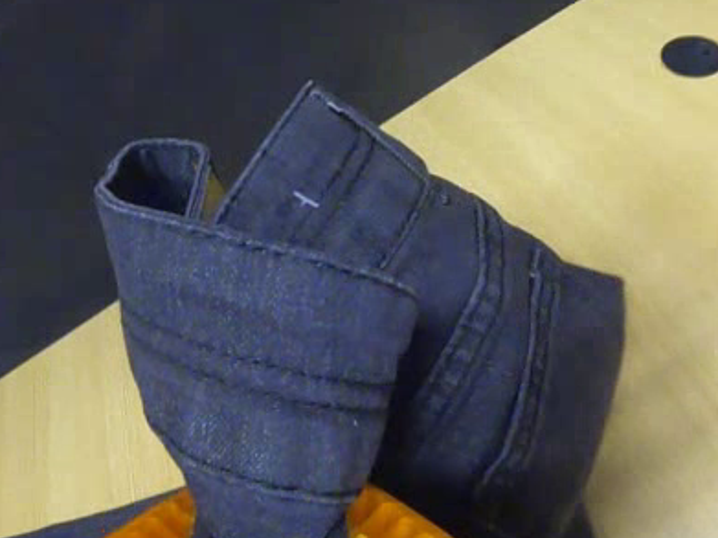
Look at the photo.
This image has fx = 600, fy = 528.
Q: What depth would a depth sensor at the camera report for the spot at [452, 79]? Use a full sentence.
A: By my estimate, the spot at [452, 79] is 522 mm from the camera.
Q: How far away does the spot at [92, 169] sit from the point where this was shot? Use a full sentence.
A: From where the picture was taken, the spot at [92, 169] is about 438 mm away.
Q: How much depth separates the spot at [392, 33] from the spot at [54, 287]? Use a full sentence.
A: Behind the spot at [392, 33], at a greater camera distance, sits the spot at [54, 287], by 103 mm.
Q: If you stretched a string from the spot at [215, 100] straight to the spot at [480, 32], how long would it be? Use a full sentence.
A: A straight line from the spot at [215, 100] to the spot at [480, 32] would be 236 mm long.
